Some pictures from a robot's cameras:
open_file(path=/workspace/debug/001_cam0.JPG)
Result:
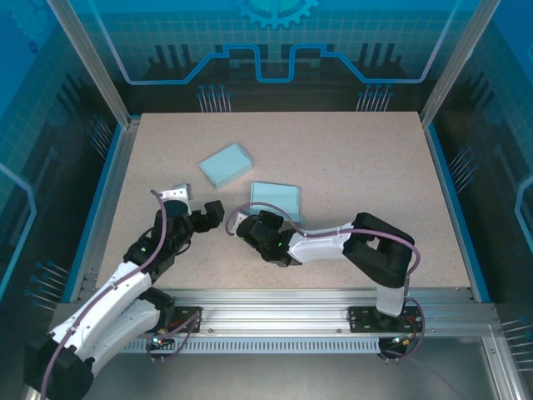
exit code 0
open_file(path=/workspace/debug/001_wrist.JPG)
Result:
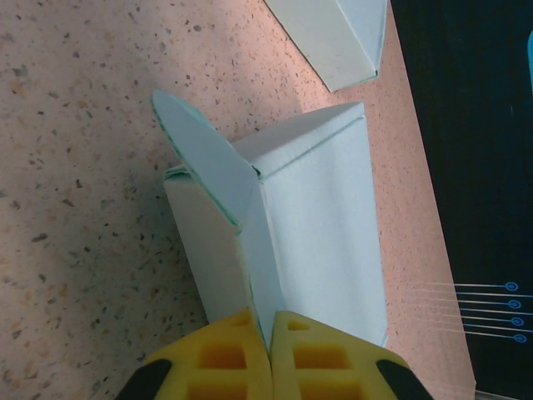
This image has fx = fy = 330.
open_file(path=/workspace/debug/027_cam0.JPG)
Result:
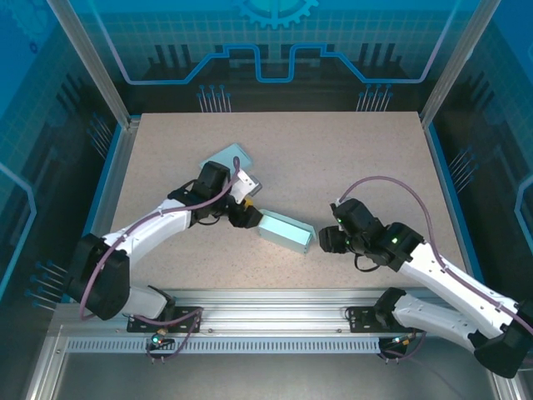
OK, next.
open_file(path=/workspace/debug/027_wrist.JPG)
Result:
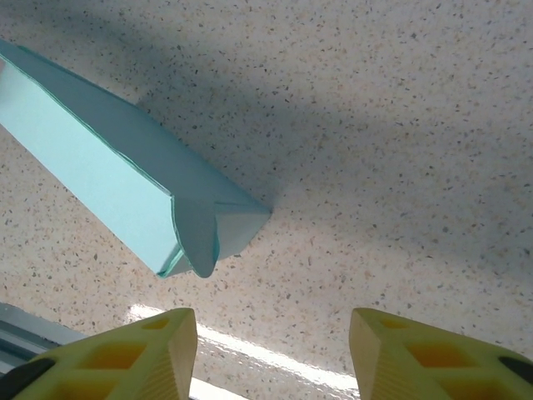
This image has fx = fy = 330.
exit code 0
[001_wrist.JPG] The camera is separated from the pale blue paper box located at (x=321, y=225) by 13 centimeters.
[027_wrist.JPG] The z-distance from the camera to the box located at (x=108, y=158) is 15 centimeters.
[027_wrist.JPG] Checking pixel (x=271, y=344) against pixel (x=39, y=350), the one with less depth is pixel (x=271, y=344).
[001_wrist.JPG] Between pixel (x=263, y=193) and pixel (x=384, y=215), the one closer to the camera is pixel (x=263, y=193).
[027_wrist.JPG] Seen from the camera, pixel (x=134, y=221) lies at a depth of 15 centimeters.
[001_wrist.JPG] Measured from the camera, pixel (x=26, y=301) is 10 centimeters away.
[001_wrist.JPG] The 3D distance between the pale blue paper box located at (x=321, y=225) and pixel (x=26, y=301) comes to 10 centimeters.
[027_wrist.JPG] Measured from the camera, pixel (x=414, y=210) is 23 centimeters away.
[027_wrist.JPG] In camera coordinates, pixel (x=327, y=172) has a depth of 24 centimeters.
